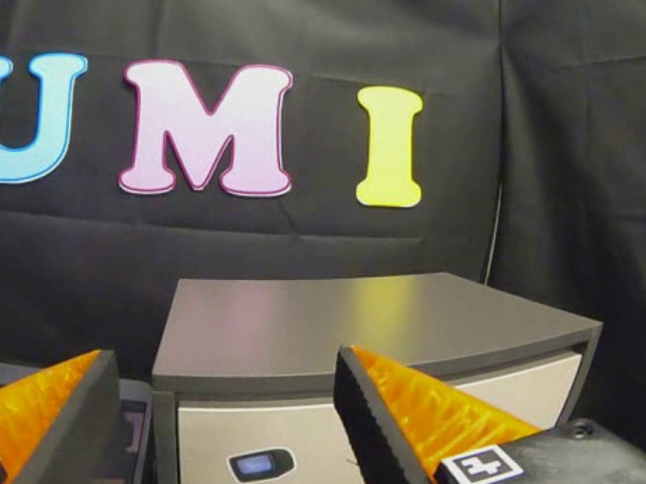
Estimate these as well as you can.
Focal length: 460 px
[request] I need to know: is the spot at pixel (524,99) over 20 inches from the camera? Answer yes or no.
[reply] Yes
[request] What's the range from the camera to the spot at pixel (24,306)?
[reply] Roughly 29.0 inches
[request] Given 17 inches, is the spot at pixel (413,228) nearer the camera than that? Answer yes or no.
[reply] No
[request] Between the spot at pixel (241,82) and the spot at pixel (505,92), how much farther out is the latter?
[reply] Roughly 7.7 inches
